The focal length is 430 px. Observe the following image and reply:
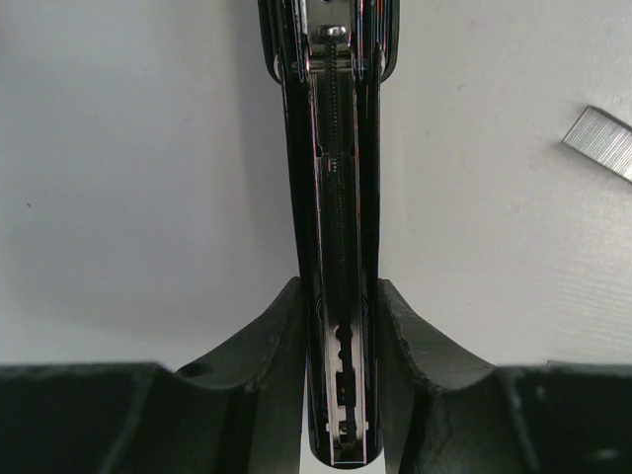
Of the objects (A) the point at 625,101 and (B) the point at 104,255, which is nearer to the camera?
(A) the point at 625,101

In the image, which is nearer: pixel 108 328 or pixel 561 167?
pixel 561 167

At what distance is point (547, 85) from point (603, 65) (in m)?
0.015

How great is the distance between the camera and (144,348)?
0.192 m

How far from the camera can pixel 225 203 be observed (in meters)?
0.155

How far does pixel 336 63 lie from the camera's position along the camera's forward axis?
0.107m

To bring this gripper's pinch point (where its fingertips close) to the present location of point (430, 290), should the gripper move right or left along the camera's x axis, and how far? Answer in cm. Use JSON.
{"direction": "right", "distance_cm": 3.2}

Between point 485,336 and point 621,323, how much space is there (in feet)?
0.153

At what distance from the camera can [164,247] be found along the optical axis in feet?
0.551

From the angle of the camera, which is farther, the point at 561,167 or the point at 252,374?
the point at 561,167

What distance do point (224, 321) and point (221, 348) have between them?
0.296ft

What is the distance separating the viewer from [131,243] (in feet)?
0.559

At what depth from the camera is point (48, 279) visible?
0.613ft

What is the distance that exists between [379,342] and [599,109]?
0.300 ft

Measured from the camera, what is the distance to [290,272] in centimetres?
16.0

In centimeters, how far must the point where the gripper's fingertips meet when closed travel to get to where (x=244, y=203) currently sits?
4.6

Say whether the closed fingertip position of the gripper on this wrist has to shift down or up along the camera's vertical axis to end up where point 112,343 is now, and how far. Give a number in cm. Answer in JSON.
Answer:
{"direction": "down", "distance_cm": 2.8}

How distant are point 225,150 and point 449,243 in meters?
0.082

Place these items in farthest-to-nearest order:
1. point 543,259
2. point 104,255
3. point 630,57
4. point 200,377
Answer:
1. point 104,255
2. point 543,259
3. point 630,57
4. point 200,377

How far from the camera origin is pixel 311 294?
12.6 centimetres

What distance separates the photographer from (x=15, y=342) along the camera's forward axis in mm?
207

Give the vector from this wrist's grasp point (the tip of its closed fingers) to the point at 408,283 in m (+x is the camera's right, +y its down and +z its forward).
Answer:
(0.024, -0.002, 0.003)

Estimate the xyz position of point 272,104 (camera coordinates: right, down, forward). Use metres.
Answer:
(-0.014, -0.042, 0.137)

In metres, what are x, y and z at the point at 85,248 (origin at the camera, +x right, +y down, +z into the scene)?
(-0.092, 0.005, 0.176)

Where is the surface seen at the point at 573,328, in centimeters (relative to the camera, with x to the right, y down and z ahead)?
(9.2, 3.3, 14.5)

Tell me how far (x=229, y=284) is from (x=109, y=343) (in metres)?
0.070

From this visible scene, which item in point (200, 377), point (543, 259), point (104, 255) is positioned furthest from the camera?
point (104, 255)
